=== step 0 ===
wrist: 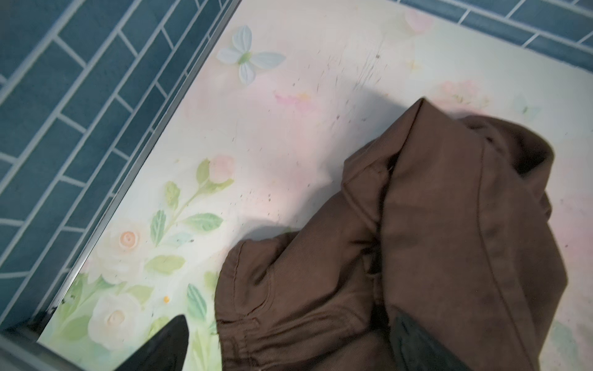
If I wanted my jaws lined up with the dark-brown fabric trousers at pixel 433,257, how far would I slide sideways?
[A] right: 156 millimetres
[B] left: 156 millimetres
A

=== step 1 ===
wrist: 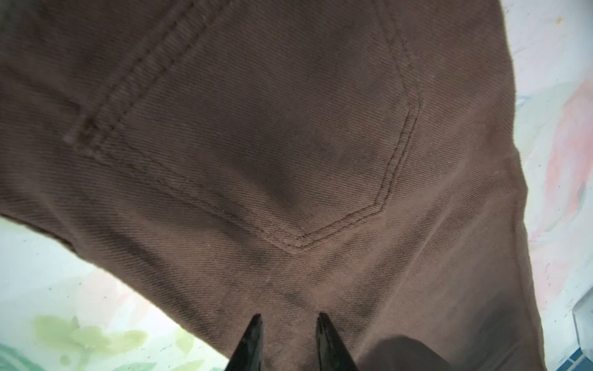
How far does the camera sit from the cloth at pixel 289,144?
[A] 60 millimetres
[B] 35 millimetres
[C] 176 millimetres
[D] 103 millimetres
D

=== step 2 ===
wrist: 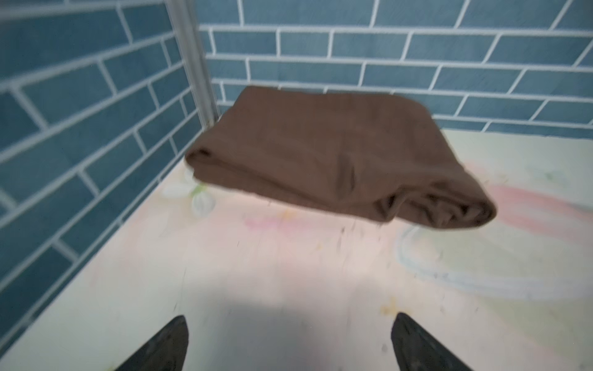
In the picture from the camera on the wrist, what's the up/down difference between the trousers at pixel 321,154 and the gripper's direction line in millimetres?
up: 14 millimetres

